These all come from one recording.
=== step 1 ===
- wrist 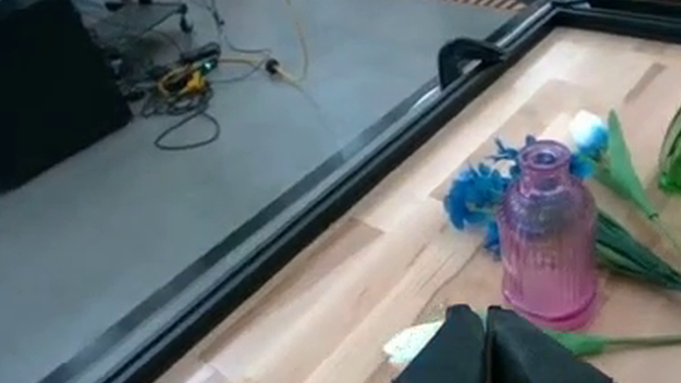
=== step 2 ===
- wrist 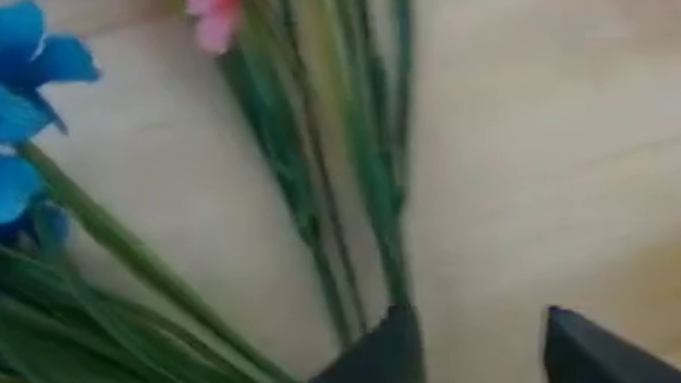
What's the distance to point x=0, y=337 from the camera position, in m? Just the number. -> 0.16
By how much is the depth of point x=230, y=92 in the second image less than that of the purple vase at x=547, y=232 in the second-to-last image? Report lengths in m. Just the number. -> 0.15
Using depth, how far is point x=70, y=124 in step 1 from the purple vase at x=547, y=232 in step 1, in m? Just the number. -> 2.63
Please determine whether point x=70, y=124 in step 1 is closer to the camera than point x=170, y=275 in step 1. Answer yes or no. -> No.
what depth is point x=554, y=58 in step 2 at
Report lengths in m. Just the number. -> 0.18
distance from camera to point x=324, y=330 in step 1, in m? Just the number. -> 0.44
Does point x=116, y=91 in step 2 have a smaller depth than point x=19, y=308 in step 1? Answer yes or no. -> Yes.
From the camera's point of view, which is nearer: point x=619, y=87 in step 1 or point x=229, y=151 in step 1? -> point x=619, y=87 in step 1
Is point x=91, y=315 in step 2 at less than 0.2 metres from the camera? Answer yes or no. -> Yes.
